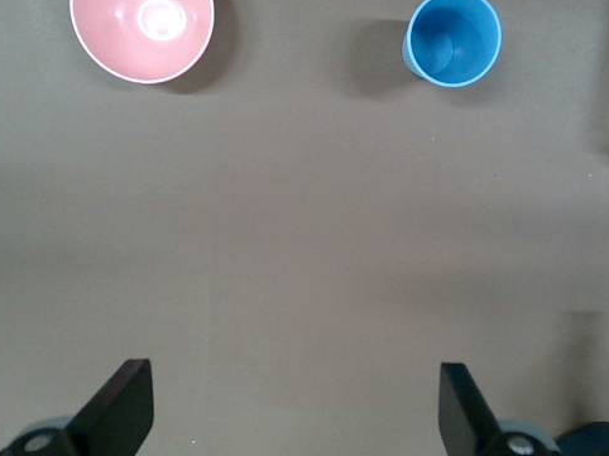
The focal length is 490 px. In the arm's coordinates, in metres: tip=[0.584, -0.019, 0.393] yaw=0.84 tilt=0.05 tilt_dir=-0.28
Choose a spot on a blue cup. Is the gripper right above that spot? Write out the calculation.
Blue cup: pixel (451, 44)
Spot straight below the gripper: (311, 190)
Gap right in the picture ≈ 0.152 m
Gap up in the picture ≈ 0.157 m
Picture right, in the arm's axes = (cos(yaw), sin(yaw)) = (cos(0.84), sin(0.84)) = (0.667, 0.745)
Picture up, in the arm's axes = (-sin(yaw), cos(yaw)) = (-0.745, 0.667)
Move = gap right · picture right + gap up · picture up = 0.152 · (0.667, 0.745) + 0.157 · (-0.745, 0.667) = (-0.016, 0.218) m
Target = tip + move = (0.584, -0.019) + (-0.016, 0.218) = (0.568, 0.199) m
Length of the move = √((-0.016)² + 0.218²) = 0.219 m
Lined up (within 0.02 m)? 0.219 ≥ 0.02, so no
